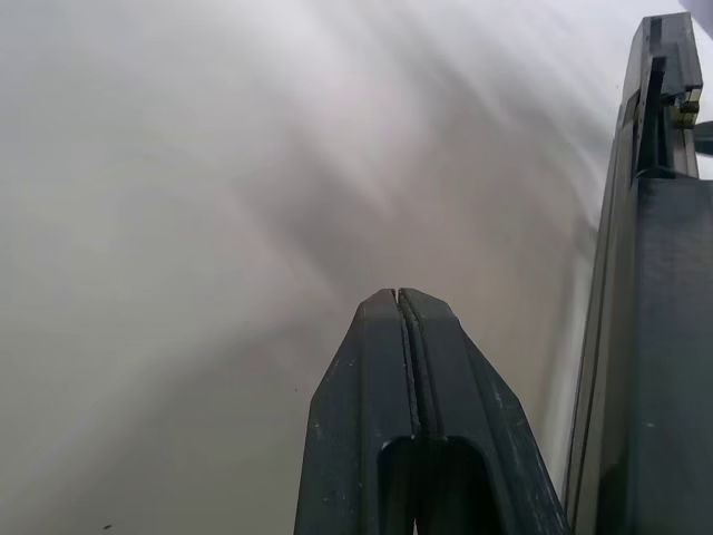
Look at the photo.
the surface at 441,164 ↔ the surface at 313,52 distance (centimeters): 6.1
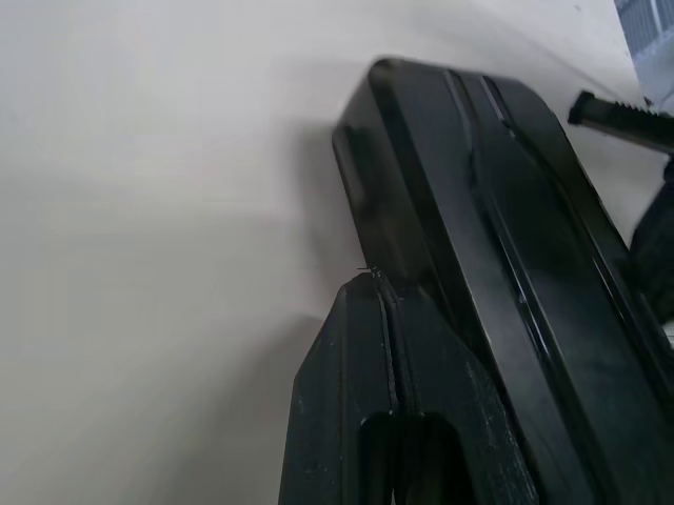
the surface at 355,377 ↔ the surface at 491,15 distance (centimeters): 22.7
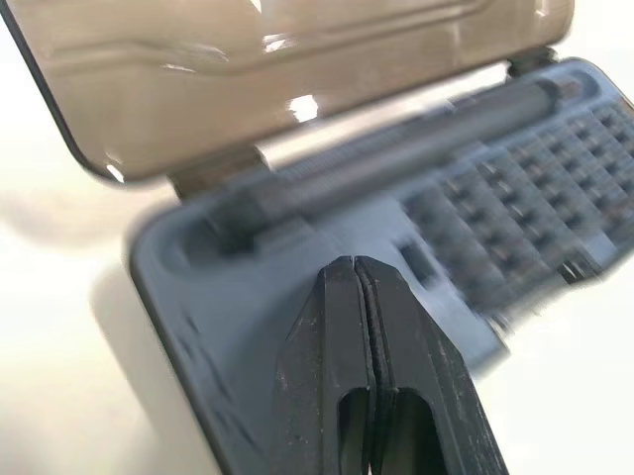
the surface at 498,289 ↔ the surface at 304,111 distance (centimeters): 8.0
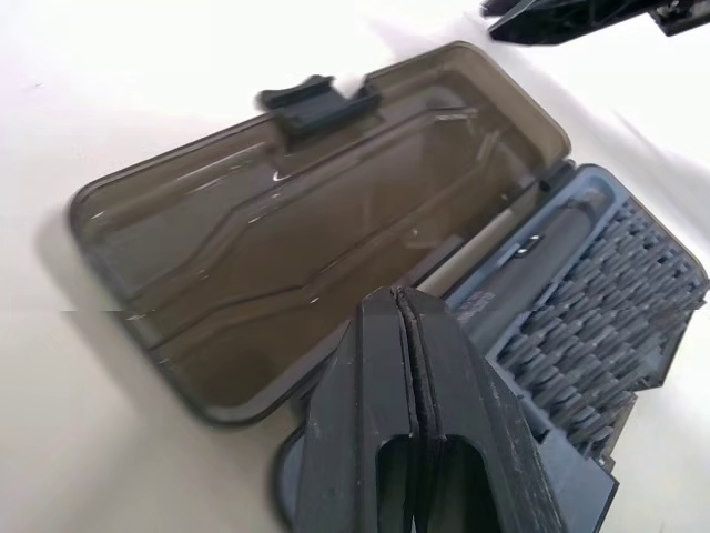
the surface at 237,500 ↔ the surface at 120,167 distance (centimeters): 10.3
